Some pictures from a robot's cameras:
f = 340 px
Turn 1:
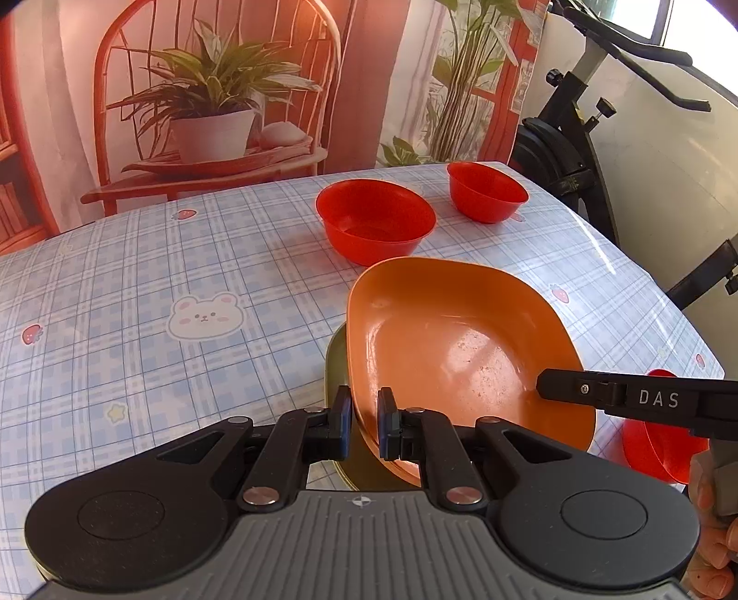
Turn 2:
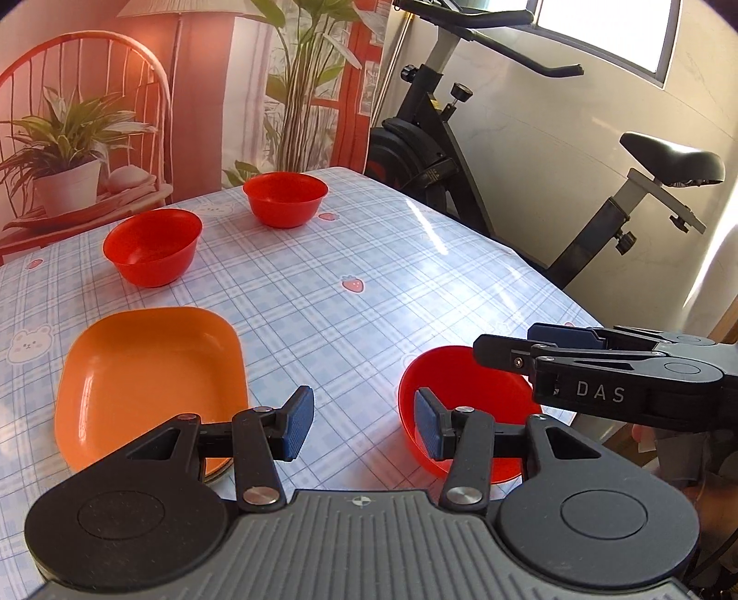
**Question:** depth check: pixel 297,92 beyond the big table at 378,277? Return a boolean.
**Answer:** True

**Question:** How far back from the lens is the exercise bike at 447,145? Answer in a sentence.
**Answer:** The photo places the exercise bike at 447,145 at a depth of 0.754 m.

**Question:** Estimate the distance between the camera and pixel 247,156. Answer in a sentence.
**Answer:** Pixel 247,156 sits 0.636 m from the camera.

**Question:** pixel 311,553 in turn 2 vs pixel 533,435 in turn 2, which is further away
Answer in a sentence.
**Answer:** Measured from the camera, the farther of pixel 311,553 in turn 2 and pixel 533,435 in turn 2 is pixel 533,435 in turn 2.

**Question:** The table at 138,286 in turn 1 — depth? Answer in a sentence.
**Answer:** The table at 138,286 in turn 1 lies at roughly 0.260 m from the camera.

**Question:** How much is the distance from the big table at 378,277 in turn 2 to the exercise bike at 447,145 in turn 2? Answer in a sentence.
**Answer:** The actual distance between the big table at 378,277 in turn 2 and the exercise bike at 447,145 in turn 2 is close to 0.548 m.

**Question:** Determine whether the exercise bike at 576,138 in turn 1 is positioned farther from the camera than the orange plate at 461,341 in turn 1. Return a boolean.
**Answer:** True

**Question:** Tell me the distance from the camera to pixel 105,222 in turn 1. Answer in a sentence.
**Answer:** Pixel 105,222 in turn 1 has a depth from the camera of 0.318 m.

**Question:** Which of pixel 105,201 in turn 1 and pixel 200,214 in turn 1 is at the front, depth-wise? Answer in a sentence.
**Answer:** Of pixel 105,201 in turn 1 and pixel 200,214 in turn 1, the camera is closer to pixel 200,214 in turn 1.

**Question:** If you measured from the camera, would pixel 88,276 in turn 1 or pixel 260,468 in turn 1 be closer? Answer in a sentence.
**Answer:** For pixel 88,276 in turn 1 versus pixel 260,468 in turn 1, closer to the camera is pixel 260,468 in turn 1.

